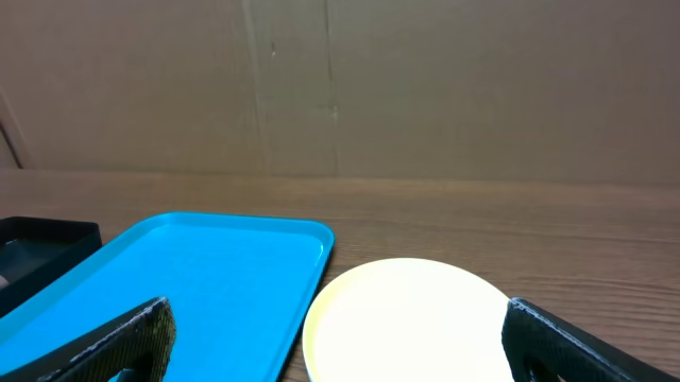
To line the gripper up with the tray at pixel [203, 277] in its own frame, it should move 15.8 cm left and 19.0 cm down.
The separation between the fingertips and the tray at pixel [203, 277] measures 35.2 cm.
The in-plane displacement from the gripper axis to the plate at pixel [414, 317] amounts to 7.2 cm right and 17.2 cm down.
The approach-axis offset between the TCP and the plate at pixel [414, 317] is 17.2 cm.
